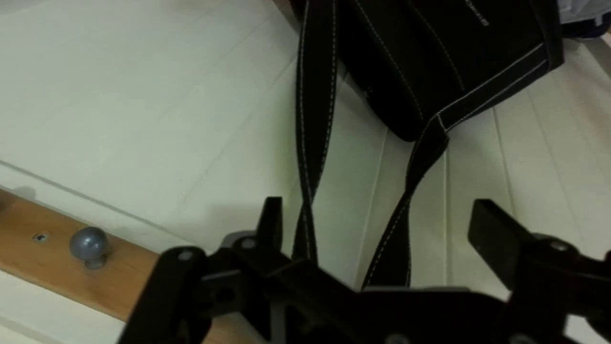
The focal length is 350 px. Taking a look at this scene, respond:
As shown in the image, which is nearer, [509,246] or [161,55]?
[509,246]

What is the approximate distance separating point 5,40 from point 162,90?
0.608 feet

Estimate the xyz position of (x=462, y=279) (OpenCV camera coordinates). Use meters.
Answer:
(0.149, 0.103, 0.339)

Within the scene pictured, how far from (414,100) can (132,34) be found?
0.388 metres

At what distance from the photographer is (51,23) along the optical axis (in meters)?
0.455

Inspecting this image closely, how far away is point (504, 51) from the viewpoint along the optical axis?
47.2 cm

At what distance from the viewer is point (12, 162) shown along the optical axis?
0.300m

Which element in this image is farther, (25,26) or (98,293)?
(25,26)

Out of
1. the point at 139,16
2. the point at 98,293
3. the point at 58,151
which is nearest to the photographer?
the point at 98,293

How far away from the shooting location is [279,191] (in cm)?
35.9

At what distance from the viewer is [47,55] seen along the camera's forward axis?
40.6cm

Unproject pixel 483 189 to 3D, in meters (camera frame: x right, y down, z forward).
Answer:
(0.219, 0.020, 0.439)

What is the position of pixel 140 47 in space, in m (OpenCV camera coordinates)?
(-0.223, -0.168, 0.466)

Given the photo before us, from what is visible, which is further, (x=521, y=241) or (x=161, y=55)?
(x=161, y=55)

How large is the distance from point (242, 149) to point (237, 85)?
121 millimetres

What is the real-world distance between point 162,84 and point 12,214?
0.231 metres

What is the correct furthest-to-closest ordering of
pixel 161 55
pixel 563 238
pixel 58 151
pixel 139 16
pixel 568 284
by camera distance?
1. pixel 139 16
2. pixel 161 55
3. pixel 563 238
4. pixel 58 151
5. pixel 568 284

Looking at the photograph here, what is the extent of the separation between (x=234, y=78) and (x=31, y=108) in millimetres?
224

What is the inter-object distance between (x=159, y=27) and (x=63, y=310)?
427 millimetres

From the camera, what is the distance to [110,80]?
0.403 metres

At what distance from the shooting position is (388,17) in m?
0.421

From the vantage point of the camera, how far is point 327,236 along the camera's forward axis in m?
0.335

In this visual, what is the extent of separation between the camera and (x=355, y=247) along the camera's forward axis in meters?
0.334
